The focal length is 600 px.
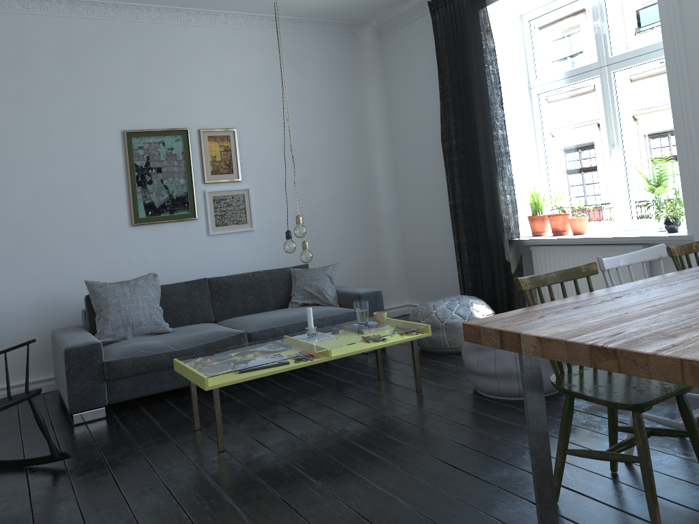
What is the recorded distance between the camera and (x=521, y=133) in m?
5.23

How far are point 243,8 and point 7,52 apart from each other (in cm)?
198

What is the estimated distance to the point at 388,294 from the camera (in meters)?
6.40

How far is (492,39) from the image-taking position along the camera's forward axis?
15.7ft

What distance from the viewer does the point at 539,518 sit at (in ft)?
6.62

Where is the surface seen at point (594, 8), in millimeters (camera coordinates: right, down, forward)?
(1947, -2010, 4589)

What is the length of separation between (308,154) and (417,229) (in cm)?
136

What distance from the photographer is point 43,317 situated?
4.77 m

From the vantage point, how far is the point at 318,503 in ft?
8.17

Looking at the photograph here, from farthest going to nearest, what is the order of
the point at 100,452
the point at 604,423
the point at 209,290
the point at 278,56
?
the point at 278,56 > the point at 209,290 > the point at 100,452 > the point at 604,423

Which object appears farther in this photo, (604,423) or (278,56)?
(278,56)

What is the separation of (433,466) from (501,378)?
897mm

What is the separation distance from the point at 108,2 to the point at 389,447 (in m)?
4.16

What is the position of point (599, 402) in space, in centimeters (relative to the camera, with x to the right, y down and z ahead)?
(81, 45, 201)

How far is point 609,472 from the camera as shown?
2.49 meters

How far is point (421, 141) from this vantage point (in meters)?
5.95

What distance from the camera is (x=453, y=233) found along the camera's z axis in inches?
218

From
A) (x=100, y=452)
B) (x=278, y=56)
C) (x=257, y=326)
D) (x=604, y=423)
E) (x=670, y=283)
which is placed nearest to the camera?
(x=670, y=283)

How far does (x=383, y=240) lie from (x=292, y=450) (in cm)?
353

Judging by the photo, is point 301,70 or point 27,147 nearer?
point 27,147

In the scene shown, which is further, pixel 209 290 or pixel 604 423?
pixel 209 290

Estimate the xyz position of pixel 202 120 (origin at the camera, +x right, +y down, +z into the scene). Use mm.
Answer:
(-1332, -1280, 5354)

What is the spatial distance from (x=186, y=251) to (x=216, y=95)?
1450 mm
